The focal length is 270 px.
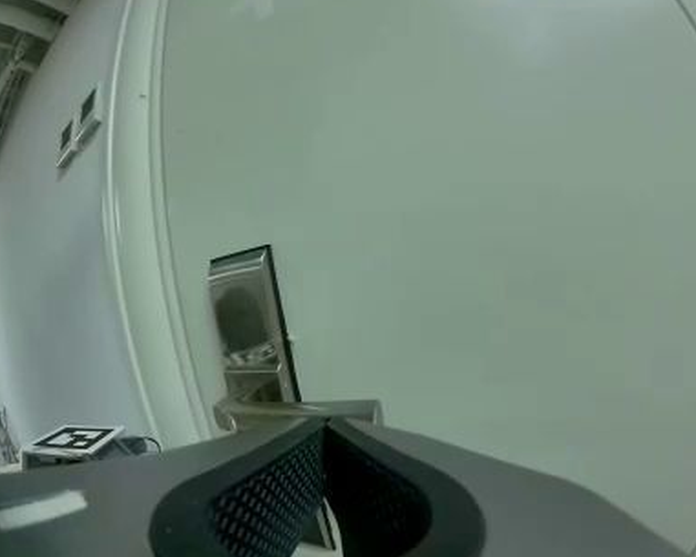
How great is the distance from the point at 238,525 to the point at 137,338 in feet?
0.994

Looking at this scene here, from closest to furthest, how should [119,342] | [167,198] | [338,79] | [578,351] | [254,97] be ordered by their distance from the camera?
1. [578,351]
2. [338,79]
3. [254,97]
4. [167,198]
5. [119,342]

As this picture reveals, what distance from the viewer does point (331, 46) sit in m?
0.193

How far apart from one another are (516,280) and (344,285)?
11.7cm

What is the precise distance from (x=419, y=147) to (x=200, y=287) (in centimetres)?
22.8

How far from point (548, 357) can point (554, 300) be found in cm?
3.8

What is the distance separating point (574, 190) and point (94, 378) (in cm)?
67.4

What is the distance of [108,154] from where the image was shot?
0.268m

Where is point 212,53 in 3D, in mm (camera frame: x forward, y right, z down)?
(232, -141, -244)

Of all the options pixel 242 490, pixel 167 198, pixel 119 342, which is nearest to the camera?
pixel 242 490

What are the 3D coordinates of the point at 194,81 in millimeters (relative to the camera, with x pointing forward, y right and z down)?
(241, -163, -218)

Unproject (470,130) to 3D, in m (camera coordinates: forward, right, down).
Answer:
(0.168, 0.083, -0.100)

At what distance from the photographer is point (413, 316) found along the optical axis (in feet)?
0.614

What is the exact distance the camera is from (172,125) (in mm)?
253

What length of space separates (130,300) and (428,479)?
0.345m

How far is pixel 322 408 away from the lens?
16.3cm

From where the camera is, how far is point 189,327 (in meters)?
0.256

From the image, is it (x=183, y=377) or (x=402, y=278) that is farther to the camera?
(x=183, y=377)

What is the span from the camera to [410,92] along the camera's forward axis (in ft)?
0.584

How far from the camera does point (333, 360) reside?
20.8 centimetres

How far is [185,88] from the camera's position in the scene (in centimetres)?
24.6

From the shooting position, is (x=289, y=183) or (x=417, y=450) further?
(x=289, y=183)

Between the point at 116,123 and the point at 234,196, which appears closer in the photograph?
the point at 234,196
